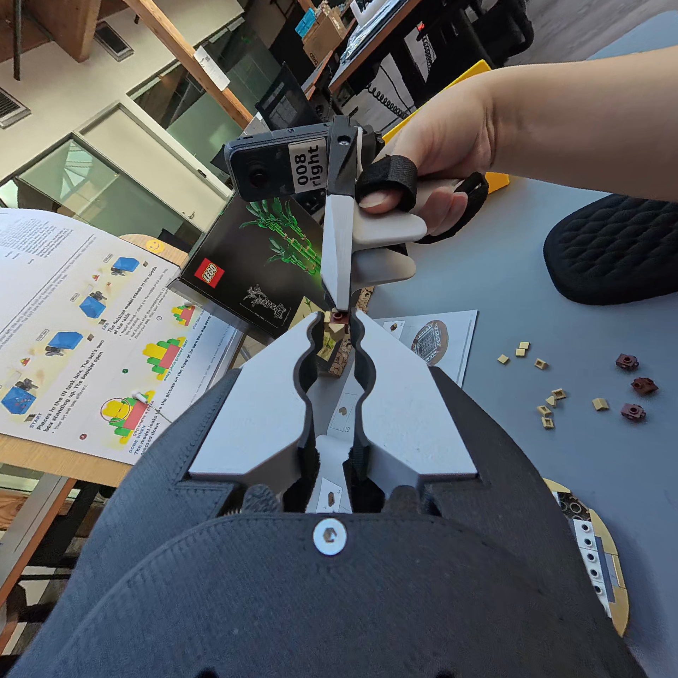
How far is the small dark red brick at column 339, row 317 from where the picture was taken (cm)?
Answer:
14.4 cm
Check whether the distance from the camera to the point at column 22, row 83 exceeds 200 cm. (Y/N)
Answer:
Y
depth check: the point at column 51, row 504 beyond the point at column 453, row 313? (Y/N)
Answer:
Y
